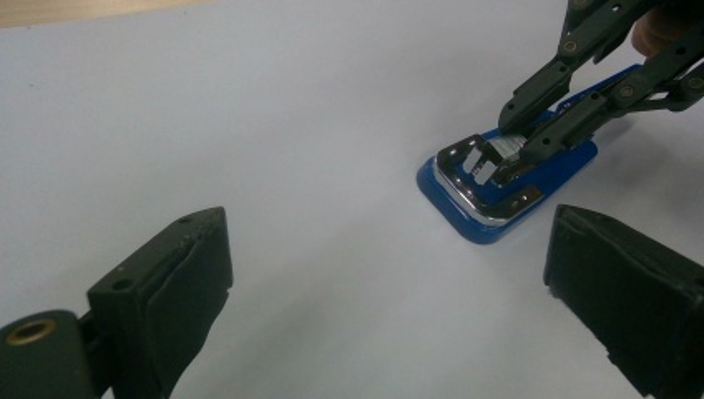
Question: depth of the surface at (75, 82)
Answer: 19.9 cm

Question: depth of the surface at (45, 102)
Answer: 18.7 cm

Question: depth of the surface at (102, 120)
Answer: 18.7 cm

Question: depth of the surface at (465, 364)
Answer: 14.9 cm

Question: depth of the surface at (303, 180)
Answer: 19.0 cm

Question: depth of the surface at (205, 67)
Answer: 22.8 cm

